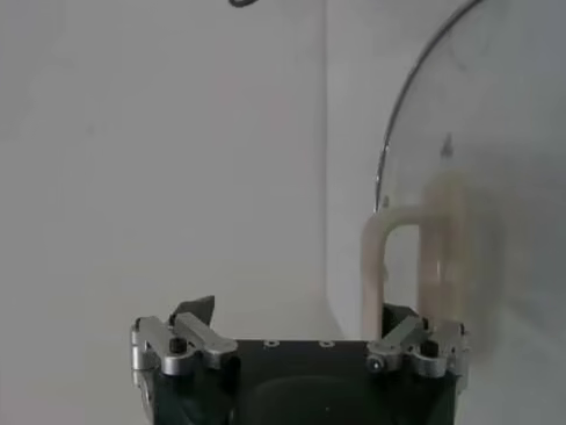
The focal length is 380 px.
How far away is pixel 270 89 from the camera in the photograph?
473 millimetres

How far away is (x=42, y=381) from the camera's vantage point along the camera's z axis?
52.0 centimetres

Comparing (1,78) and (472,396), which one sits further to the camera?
(1,78)

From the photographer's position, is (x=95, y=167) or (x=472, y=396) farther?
(x=95, y=167)

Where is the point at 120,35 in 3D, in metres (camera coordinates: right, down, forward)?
(-0.187, -0.203, 0.431)

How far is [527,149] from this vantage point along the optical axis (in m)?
0.167

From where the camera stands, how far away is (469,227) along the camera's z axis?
203mm

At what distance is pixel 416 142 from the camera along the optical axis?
0.259 metres

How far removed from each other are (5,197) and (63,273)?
0.379ft

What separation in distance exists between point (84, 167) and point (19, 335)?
25.1 cm

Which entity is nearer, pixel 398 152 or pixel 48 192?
pixel 398 152

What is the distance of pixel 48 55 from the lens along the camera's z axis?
1.381 ft

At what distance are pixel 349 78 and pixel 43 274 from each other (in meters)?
0.447

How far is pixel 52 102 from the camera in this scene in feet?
1.427

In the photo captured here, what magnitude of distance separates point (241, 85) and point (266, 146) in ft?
0.264

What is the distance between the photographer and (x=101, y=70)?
17.17 inches

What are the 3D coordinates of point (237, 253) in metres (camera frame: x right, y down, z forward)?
(-0.062, 0.056, 0.517)

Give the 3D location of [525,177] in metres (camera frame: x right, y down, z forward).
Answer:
(0.106, -0.015, 0.168)

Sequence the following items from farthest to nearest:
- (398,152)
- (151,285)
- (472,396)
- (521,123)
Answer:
(151,285) > (398,152) > (472,396) > (521,123)

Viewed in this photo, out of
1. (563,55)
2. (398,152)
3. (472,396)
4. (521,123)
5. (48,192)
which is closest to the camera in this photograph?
(563,55)

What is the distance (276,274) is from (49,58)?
381mm

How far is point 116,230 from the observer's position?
484 millimetres

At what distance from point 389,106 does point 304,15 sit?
0.750ft
